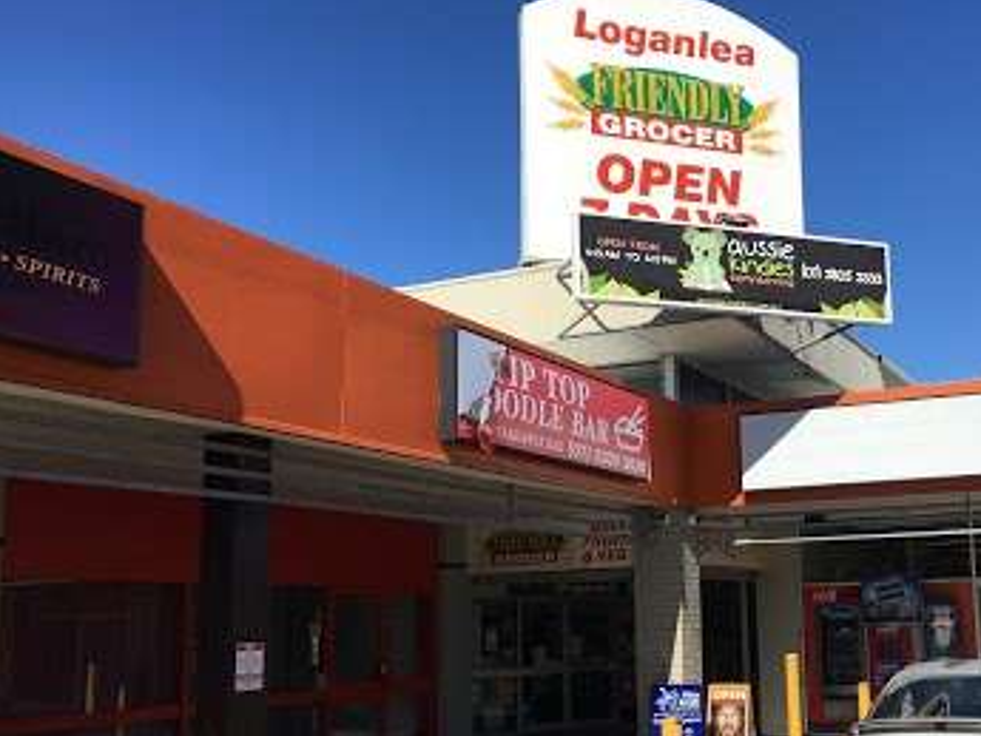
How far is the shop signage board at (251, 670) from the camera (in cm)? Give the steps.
Opposite edges: (250, 641), (248, 693)
Actual size ~ 36.5 cm
Apparent size = sqrt((250 - 248)**2 + (693 - 641)**2) = 52 px
Focal length ~ 1250 px
Depth = focal length * actual size / apparent size = 1250 * 36.5 / 52 = 877.4 cm
